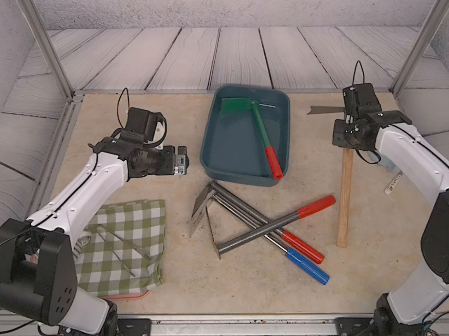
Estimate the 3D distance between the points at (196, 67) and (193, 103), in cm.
12.8
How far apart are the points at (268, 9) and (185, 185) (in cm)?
57.3
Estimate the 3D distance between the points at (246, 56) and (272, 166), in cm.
41.5
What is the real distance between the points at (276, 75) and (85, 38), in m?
0.654
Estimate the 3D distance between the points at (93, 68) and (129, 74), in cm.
12.2
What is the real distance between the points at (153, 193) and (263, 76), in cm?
55.8
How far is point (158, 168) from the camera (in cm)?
76.8
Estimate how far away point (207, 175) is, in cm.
100.3
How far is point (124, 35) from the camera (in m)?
1.096
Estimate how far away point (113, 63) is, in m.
1.184
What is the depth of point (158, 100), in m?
1.225
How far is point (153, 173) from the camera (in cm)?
78.9
